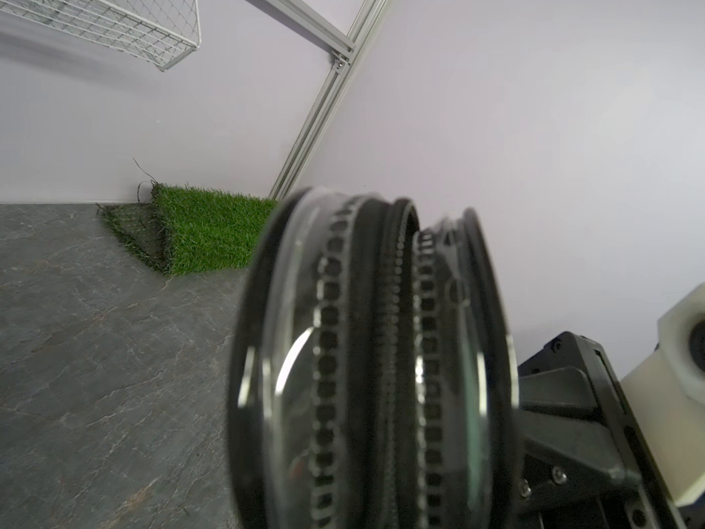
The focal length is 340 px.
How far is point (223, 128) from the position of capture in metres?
0.678

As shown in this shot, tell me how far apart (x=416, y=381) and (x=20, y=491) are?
1.309ft

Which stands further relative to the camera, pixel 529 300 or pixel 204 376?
pixel 529 300

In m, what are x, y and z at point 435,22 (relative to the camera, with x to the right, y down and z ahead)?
(0.169, -0.453, 0.682)

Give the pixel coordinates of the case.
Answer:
(362, 391)

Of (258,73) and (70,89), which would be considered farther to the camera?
(258,73)

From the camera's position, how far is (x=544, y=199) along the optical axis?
2.016 ft

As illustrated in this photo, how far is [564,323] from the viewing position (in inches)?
24.41

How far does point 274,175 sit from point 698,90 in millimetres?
822

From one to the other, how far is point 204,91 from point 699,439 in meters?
0.702

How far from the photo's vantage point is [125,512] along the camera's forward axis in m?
0.319

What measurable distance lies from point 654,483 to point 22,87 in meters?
0.657

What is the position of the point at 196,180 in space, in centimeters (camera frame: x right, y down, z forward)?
(-30.5, -15.5, 70.5)

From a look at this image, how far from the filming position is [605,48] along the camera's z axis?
545 millimetres

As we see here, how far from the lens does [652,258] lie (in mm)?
542

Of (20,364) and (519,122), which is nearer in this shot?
(20,364)

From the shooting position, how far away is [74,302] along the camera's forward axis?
439 mm

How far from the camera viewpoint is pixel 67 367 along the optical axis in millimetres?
384
